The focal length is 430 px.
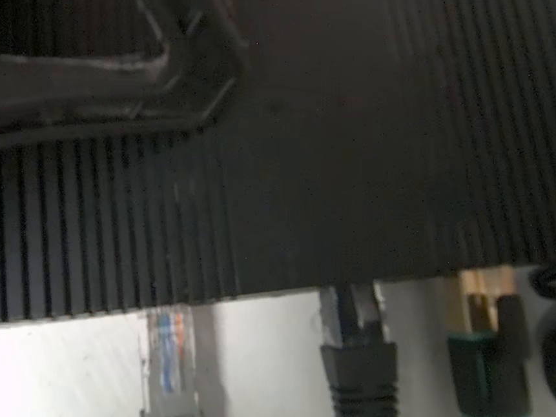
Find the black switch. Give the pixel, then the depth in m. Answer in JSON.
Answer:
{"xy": [394, 117], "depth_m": 0.099}

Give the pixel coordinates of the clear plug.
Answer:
(168,379)

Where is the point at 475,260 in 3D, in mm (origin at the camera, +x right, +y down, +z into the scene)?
(37, 10, 97)

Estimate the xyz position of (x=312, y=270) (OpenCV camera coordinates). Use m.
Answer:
(0.006, 0.011, 0.088)

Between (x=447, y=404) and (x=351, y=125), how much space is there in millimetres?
68

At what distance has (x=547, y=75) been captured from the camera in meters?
0.110

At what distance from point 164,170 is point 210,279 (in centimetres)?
2.2

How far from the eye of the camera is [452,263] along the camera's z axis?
0.096m

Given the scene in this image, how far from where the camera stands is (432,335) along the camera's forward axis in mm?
119

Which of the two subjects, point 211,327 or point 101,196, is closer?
point 101,196

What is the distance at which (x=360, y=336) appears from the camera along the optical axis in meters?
0.095

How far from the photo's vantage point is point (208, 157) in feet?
0.283

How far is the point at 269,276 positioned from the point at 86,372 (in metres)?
0.050

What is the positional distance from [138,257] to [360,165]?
0.048 metres

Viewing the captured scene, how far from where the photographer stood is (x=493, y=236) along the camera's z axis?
9.9 cm

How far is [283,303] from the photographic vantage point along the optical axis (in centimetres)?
11.0

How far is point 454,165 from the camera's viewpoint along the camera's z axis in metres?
0.100

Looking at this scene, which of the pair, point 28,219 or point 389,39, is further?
point 389,39

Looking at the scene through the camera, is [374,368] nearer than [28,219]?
No
